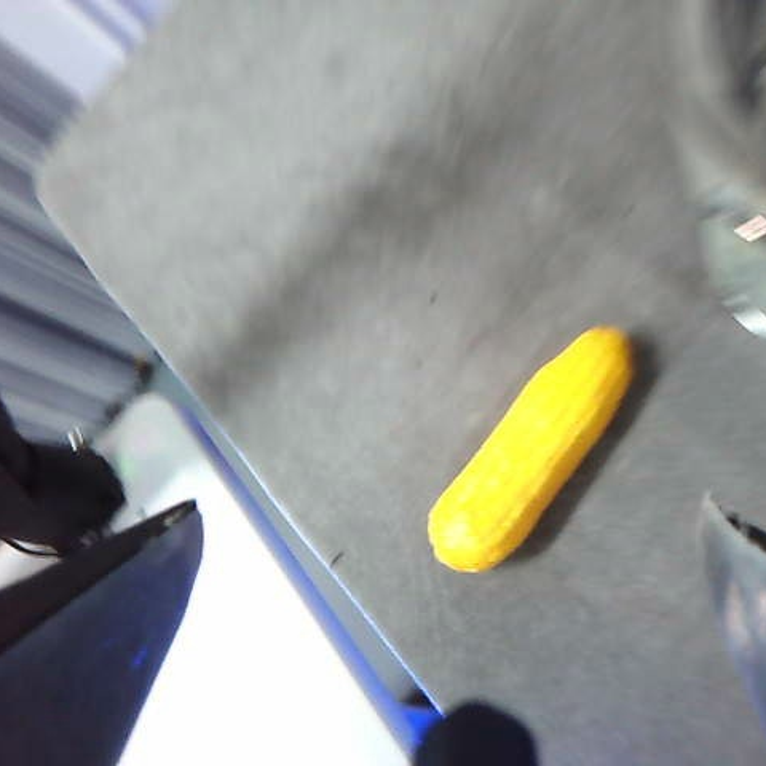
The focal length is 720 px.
<question>How long is the yellow corn, as best you can tell, in centimetres? Answer in a sentence.</question>
<answer>It measures roughly 13.7 centimeters.</answer>
<question>What's the grasp width for the yellow corn, in centimetres? Tell me briefly.</question>
<answer>4.0 centimeters, roughly.</answer>
